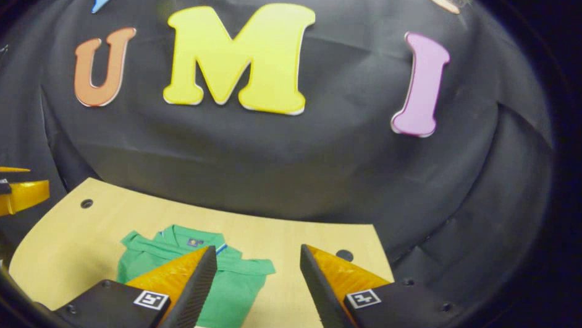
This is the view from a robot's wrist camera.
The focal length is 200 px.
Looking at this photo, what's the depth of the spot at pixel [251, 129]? 44.7 cm
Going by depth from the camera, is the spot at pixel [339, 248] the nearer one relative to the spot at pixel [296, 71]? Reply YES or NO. NO
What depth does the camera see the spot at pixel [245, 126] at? 44.3 cm
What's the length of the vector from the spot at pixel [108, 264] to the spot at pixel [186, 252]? 22.5 cm
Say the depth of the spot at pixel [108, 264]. 25.7 cm
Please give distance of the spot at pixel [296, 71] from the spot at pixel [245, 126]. 18.7 cm
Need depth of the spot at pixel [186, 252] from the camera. 39.5 cm
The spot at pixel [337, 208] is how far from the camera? 58.5 cm
